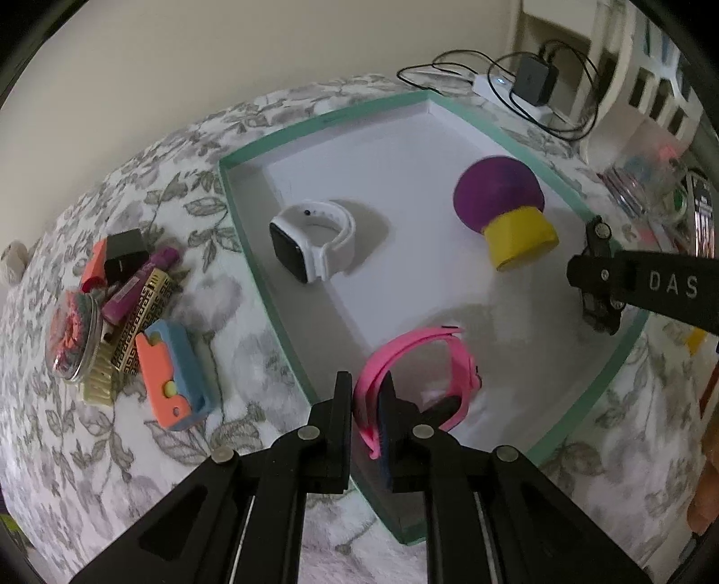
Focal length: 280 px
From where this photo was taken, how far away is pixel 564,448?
11.5cm.
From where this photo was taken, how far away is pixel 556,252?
16.5cm.
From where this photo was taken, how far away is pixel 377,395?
10.5cm.
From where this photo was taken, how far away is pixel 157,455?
12.9cm.
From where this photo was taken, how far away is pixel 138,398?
14.6cm.
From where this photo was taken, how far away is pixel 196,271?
18.4cm.
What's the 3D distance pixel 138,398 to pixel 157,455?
4.4cm.
